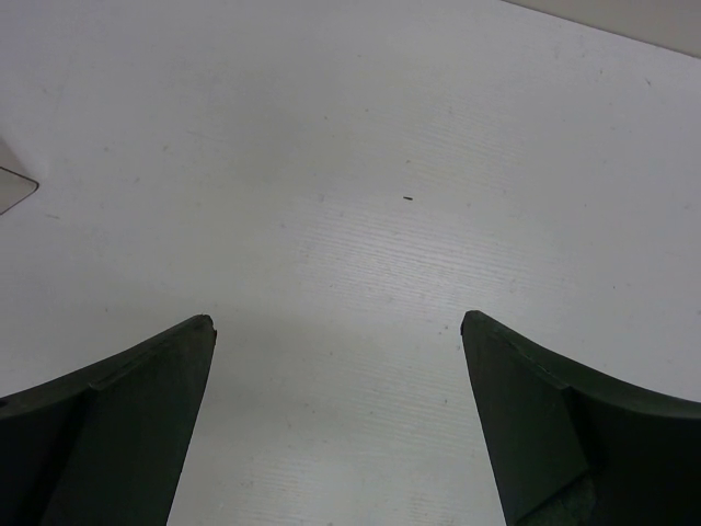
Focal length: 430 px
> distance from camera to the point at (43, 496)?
6.8 cm
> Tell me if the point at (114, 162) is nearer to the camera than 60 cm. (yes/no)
yes
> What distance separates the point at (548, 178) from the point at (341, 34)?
21.2 cm
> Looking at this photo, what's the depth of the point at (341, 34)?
35.7 cm
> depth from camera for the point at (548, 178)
36.7 cm
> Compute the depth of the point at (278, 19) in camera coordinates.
35.2 cm
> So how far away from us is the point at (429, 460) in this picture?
34.0 cm
